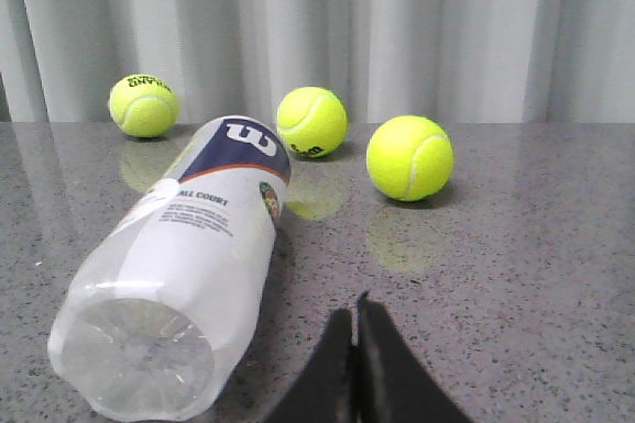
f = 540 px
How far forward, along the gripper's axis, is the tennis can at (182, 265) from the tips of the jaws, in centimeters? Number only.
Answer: 8.3
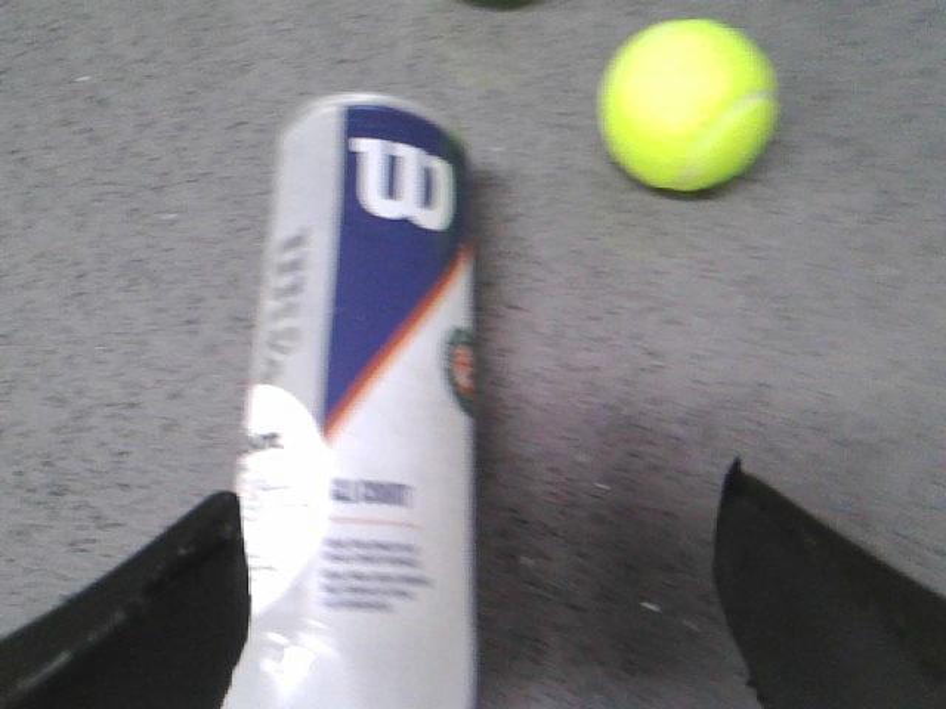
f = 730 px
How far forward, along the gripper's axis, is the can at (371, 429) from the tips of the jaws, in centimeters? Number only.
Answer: 9.4
